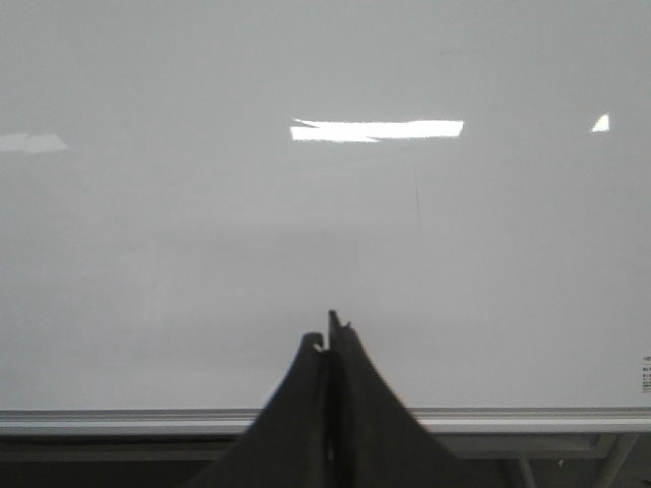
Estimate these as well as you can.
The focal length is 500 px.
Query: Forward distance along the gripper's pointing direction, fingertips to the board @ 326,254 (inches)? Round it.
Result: 9 inches
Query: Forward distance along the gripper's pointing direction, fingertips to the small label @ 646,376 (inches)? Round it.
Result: 8 inches
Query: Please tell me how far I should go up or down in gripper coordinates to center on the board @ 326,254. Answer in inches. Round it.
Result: down: 3 inches
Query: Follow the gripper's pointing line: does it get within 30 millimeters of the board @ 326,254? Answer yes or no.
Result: no
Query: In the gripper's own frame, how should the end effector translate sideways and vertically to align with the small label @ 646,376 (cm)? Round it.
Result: right: 22 centimeters, then down: 15 centimeters
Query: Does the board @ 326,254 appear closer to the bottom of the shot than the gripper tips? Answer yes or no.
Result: no
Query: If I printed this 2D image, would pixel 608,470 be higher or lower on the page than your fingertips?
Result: lower
